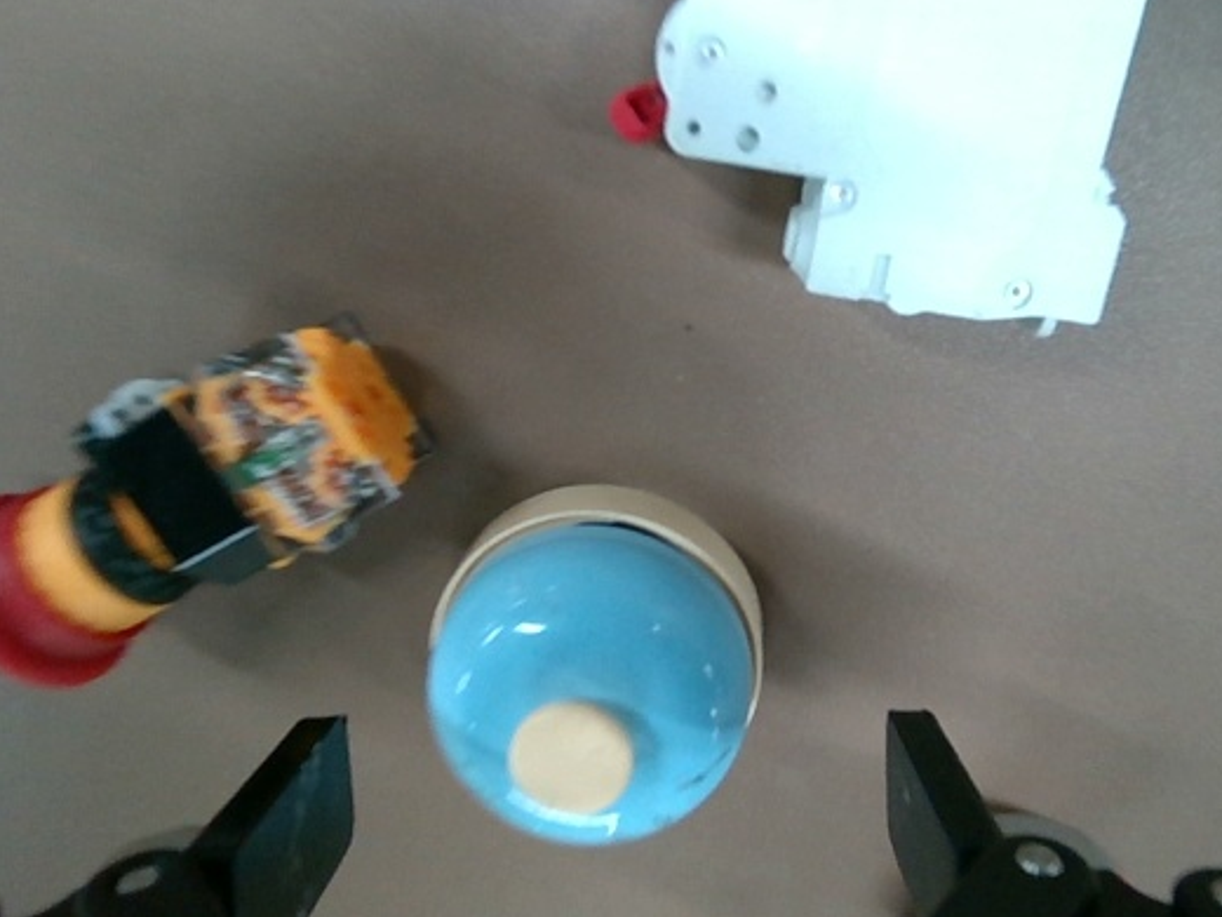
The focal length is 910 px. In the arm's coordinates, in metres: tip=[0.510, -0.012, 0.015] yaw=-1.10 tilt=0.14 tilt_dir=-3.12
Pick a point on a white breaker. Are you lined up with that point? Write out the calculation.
White breaker: pixel (903, 19)
Spot straight below the gripper: (617, 729)
Gap right in the picture ~ 0.042 m
Gap up in the picture ~ 0.116 m
Picture right, in the arm's axes = (cos(yaw), sin(yaw)) = (cos(-1.10), sin(-1.10)) = (0.454, -0.891)
Picture up, in the arm's axes = (-sin(yaw), cos(yaw)) = (0.891, 0.454)
Move = gap right * picture right + gap up * picture up = 0.042 * (0.454, -0.891) + 0.116 * (0.891, 0.454) = (0.122, 0.015) m
Target = tip + move = (0.510, -0.012) + (0.122, 0.015) = (0.632, 0.003) m
Distance to move = sqrt(0.122**2 + 0.015**2) = 0.123 m
Lined up (within 0.02 m)? 0.123 >= 0.02, so no
